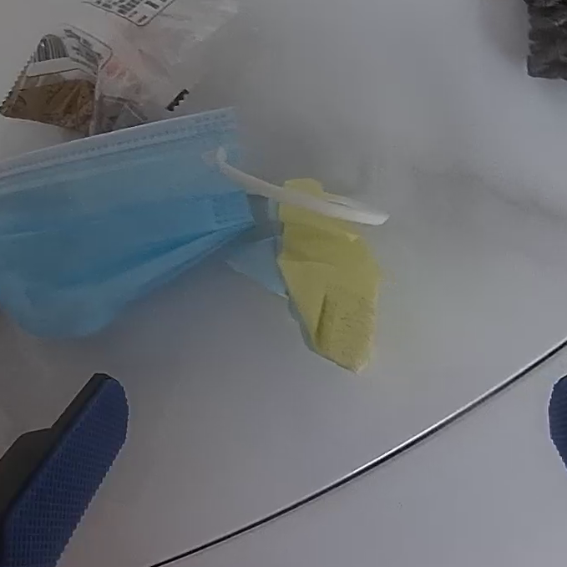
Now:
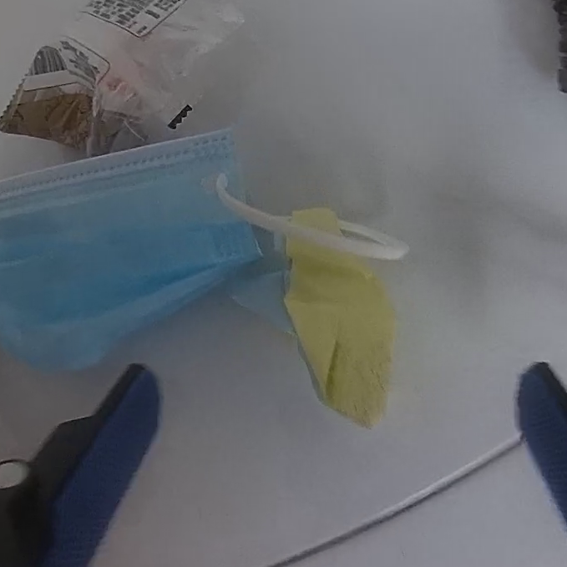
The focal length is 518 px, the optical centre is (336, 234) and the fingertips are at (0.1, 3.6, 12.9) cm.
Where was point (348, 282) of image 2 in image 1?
[335, 245]
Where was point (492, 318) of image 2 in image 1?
[468, 278]
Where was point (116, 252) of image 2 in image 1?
[122, 221]
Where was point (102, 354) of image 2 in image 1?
[106, 321]
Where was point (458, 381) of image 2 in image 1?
[439, 335]
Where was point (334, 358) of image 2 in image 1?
[322, 312]
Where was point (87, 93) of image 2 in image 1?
[88, 79]
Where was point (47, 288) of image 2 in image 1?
[54, 257]
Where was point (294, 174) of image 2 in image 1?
[285, 152]
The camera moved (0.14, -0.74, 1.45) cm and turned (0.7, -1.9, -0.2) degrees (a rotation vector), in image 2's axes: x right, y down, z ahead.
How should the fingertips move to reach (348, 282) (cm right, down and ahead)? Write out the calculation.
In image 1: (335, 245)
Lens distortion: small
Corrected for the turn = (335, 245) rotated by (-0.7, 1.9, 0.2) degrees = (352, 251)
Disparity in y = 251 − 282 = -31 px
Pixels from centre = 251 − 234 = 17 px
Depth = (focal length × move down − pixels from centre × move ahead) ÷ disparity = (518 × (-0.74) − 17 × 1.45) ÷ (-31) = (-383.32 − 24.65) ÷ (-31) = -407.97 ÷ (-31) = 13.2 cm
Right of the camera = (x − centre x) × depth ÷ focal length = (348 − 336) × 13.2 ÷ 518 = 0.3 cm
Down from the camera = (y − centre y) × depth ÷ focal length = (282 − 234) × 13.2 ÷ 518 = 1.2 cm
Offset = (right, down, depth) − fingertips = (0.3, 1.2, 13.2) − (0.1, 3.6, 12.9) = (0.2, -2.4, 0.3) cm
If I closed now, would that point be between the fingertips? no
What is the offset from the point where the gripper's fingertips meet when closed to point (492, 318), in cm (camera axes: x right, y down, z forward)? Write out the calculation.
In image 1: (468, 278)
Lens distortion: small
Corrected for the turn = (468, 278) rotated by (-0.7, 1.9, 0.2) degrees = (486, 285)
Disparity in y = 285 − 318 = -33 px
Pixels from centre = 285 − 234 = 51 px
Depth = (focal length × move down − pixels from centre × move ahead) ÷ disparity = (518 × (-0.74) − 51 × 1.45) ÷ (-33) = (-383.32 − 73.95) ÷ (-33) = -457.27 ÷ (-33) = 13.9 cm
Right of the camera ≈ 4.3 cm
Down from the camera ≈ 2.3 cm
Offset = (right, down, depth) − fingertips = (4.3, 2.3, 13.9) − (0.1, 3.6, 12.9) = (4.2, -1.3, 1.0) cm
If I closed now, would that point be between the fingertips? maybe
